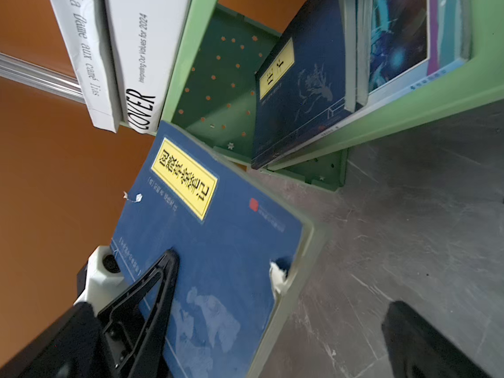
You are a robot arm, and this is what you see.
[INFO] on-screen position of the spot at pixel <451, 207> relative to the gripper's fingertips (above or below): above
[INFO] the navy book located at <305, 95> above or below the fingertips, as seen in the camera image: above
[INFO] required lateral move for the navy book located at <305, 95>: right
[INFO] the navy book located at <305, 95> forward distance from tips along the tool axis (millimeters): 219
